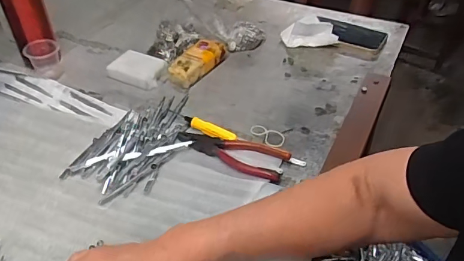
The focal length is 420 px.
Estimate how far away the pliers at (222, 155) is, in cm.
54.1
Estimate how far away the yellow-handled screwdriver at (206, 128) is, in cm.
58.7
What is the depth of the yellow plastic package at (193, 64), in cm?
69.2
